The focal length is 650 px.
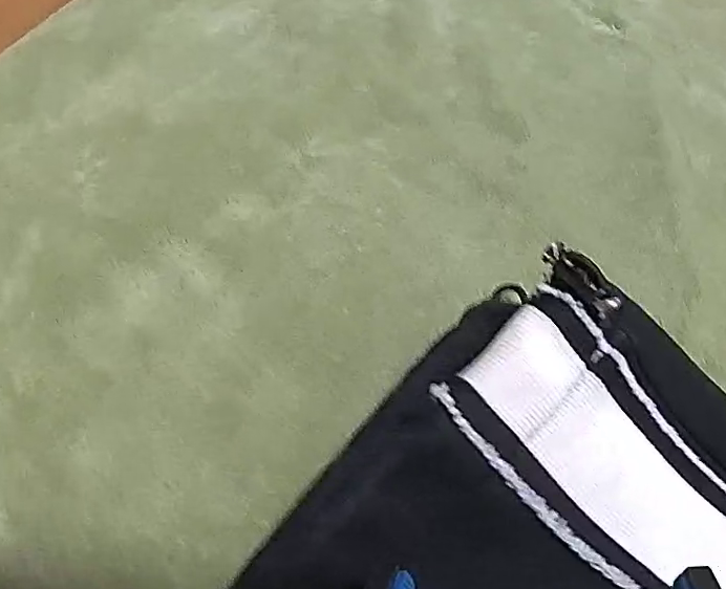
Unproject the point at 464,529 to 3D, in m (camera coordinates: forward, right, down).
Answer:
(0.138, 0.022, 0.053)

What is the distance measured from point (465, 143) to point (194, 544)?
191mm

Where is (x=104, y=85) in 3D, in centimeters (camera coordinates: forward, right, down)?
(25.5, -11.6, -9.3)

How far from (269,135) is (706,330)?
0.614 ft

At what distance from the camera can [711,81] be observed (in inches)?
14.44

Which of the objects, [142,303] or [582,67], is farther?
[582,67]

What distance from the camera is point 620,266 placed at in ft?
0.777

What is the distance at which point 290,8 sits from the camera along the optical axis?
315mm

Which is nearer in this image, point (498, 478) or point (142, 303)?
point (498, 478)

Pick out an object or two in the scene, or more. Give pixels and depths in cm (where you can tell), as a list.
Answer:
- small zipper [570,267]
- green blanket [239,162]: 23.5 cm

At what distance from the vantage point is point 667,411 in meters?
0.157

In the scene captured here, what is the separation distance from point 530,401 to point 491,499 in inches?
1.06

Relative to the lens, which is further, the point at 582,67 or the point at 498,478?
the point at 582,67

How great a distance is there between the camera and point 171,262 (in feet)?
0.664

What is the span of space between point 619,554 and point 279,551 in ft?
0.265

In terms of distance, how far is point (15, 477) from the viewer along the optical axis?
151 mm

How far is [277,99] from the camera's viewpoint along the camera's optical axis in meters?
0.264

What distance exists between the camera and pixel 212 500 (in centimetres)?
15.7
